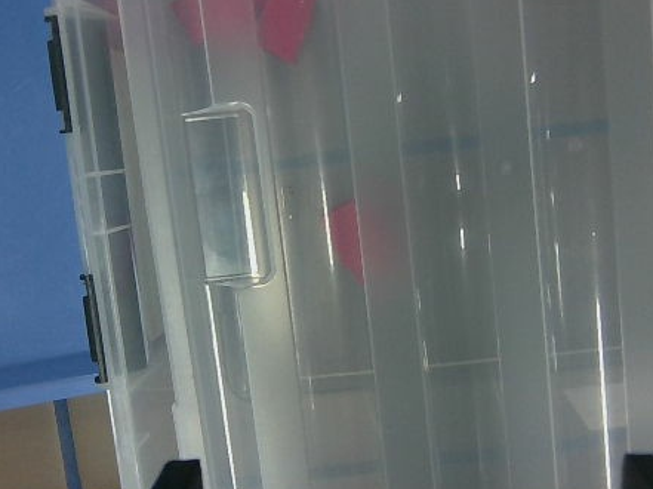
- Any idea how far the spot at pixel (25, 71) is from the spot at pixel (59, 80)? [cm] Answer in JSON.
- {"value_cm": 21}
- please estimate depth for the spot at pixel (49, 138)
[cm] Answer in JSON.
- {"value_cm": 48}
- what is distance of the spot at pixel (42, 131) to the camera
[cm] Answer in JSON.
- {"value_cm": 48}
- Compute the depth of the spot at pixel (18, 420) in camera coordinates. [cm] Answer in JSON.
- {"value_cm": 51}
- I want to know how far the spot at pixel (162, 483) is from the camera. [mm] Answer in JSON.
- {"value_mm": 136}
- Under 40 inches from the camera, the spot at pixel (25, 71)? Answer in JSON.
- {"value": true}
